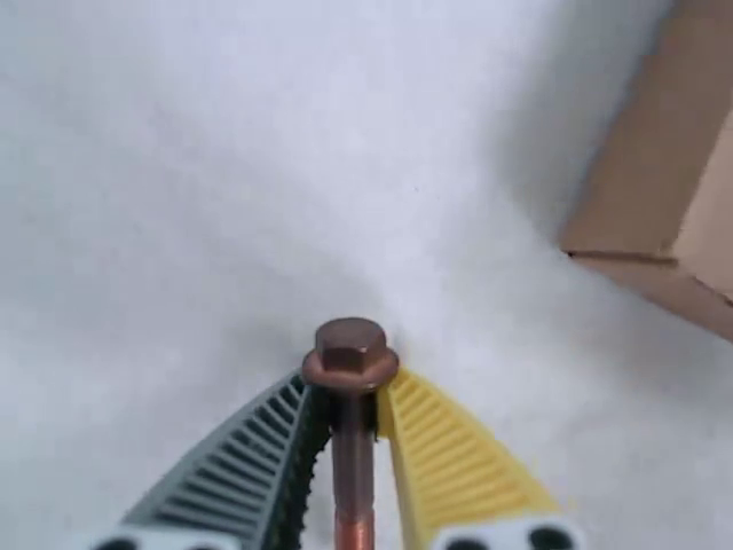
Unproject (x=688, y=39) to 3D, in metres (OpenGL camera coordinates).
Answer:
(0.085, 0.063, -0.137)

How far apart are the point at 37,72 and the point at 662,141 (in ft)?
0.519

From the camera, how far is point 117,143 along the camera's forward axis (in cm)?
13.7

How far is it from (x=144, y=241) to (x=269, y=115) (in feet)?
0.157

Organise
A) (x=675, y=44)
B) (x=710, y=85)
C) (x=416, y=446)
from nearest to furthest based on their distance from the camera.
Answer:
(x=416, y=446)
(x=710, y=85)
(x=675, y=44)

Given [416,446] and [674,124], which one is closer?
[416,446]

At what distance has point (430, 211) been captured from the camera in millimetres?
149

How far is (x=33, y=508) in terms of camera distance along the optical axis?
138 millimetres

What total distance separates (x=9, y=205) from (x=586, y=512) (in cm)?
18.6

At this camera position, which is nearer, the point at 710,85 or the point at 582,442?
the point at 710,85

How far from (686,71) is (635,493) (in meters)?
0.124

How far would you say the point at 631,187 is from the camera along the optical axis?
13.0 centimetres

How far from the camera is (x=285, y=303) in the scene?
14.5 cm

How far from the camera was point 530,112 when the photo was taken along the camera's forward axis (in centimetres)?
15.1

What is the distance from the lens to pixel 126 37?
0.135 m

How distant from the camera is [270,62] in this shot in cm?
14.1

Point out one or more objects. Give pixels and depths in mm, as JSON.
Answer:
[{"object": "copper-coloured hex-head metal bolt", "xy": [349, 351], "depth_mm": 113}]

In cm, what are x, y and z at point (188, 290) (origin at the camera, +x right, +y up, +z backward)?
(-4.9, -0.4, -14.1)
